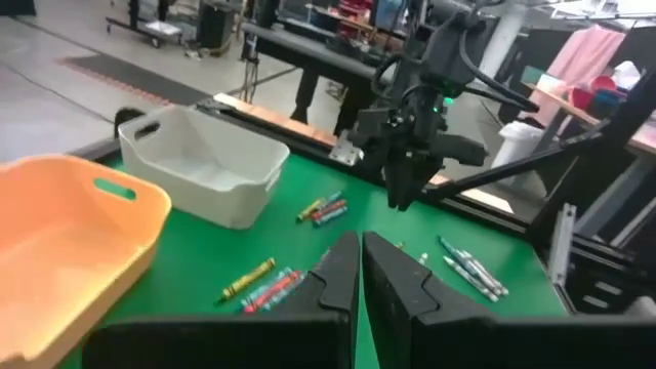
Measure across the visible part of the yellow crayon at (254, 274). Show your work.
Real size ~ 7.8 cm
Endpoints: (218, 299), (274, 262)
Size in pixels = sqrt((274 - 218)**2 + (299 - 262)**2) = 67 px
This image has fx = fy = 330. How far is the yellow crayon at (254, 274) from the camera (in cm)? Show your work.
Depth = focal length * real size / size in pixels = 330 * 7.8 / 67 = 38.4 cm
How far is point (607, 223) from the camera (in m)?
2.139
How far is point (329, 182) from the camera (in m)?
0.613
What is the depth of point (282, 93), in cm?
365.1
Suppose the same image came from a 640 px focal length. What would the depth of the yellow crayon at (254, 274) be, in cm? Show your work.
Depth = focal length * real size / size in pixels = 640 * 7.8 / 67 = 74.5 cm
